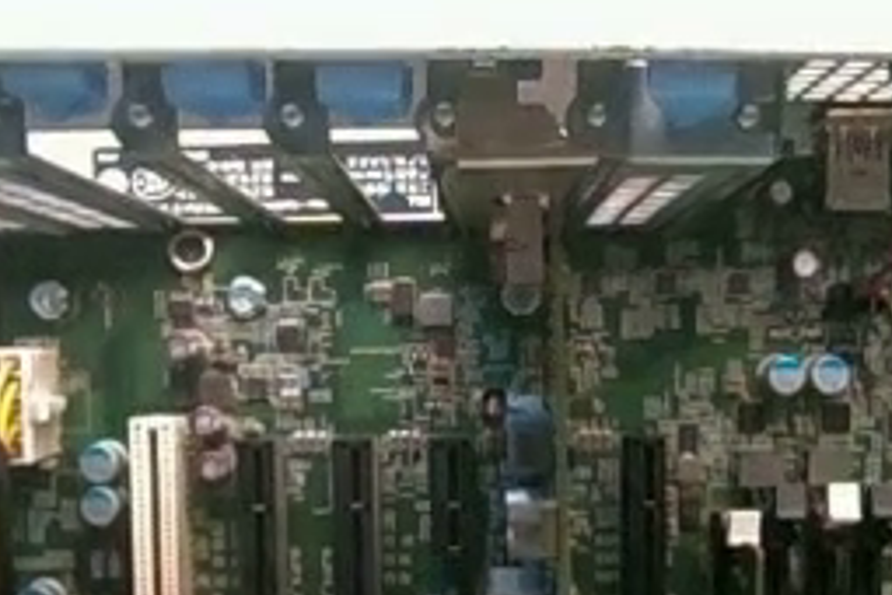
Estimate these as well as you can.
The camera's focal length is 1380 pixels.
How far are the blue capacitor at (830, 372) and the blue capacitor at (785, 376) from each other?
0.4 in.

